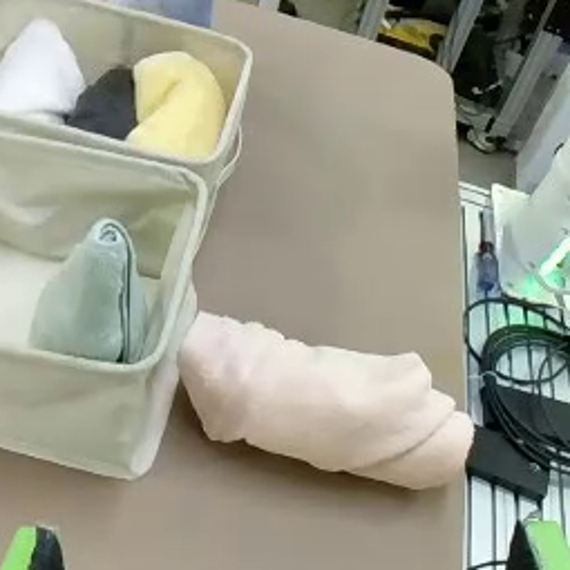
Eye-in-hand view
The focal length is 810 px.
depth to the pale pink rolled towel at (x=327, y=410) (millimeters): 599
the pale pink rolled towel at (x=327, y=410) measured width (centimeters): 9.6
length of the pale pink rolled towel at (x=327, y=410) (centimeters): 23.5
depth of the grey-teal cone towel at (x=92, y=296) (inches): 19.7
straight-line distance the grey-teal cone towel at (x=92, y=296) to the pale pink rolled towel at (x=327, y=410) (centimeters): 20.1
